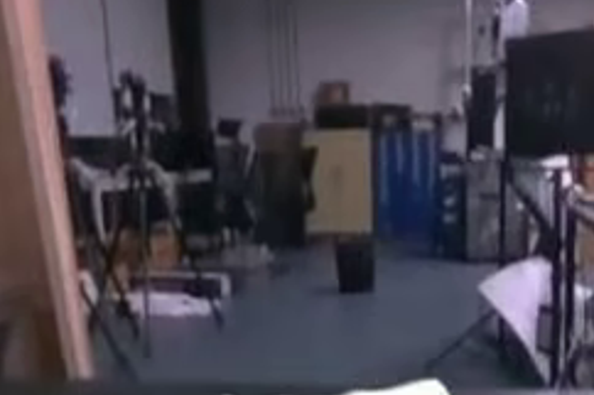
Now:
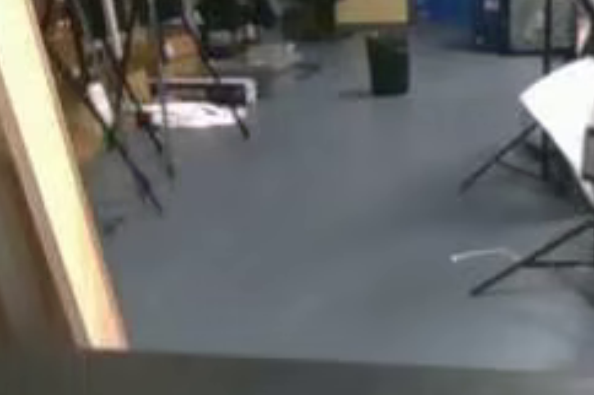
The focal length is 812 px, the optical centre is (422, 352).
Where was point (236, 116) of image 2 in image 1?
[212, 306]
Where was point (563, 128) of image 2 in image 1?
[517, 313]
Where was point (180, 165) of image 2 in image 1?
[156, 347]
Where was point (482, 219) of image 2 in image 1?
out of view
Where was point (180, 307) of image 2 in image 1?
out of view
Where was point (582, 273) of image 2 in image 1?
out of view
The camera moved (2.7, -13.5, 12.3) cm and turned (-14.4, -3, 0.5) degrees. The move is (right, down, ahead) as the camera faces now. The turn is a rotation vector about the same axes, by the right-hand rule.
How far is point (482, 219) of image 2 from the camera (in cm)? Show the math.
Same point in image 1: out of view, so can't triangulate
Depth by eye ≈ 296.2 cm
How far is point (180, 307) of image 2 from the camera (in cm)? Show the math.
Same point in image 1: out of view, so can't triangulate
Depth by eye ≈ 245.8 cm
